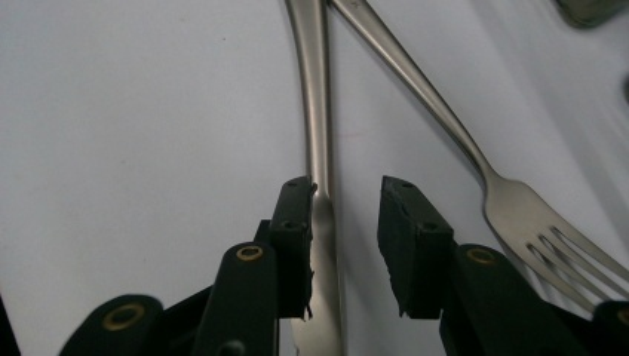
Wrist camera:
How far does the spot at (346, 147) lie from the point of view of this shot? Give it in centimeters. Approx. 13.7 cm.
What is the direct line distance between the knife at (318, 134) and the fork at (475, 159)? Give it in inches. Approx. 2.6 in.
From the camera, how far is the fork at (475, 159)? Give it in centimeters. Approx. 13.2 cm.
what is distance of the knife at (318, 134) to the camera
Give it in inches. Approx. 5.4 in.
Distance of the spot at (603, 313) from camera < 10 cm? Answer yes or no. Yes.
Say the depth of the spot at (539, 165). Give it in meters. Approx. 0.132 m.
